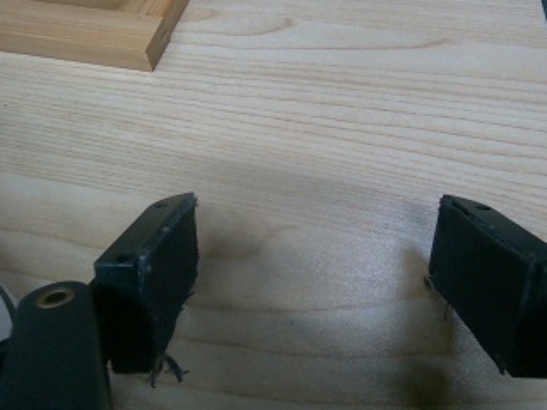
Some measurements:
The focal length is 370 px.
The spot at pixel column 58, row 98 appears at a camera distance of 5.4 inches.
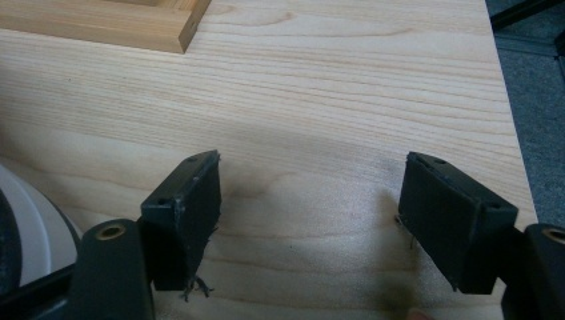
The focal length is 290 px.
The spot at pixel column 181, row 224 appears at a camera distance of 2.6 inches.
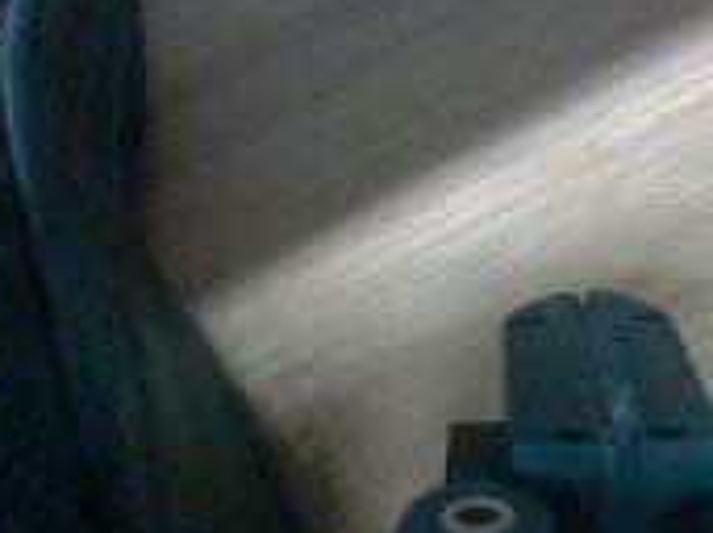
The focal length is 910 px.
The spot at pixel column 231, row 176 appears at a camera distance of 5.8 inches.
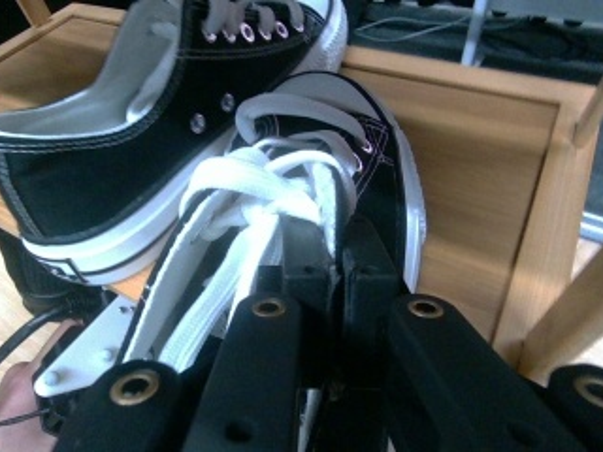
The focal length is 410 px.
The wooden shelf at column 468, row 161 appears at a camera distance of 8.6 inches.
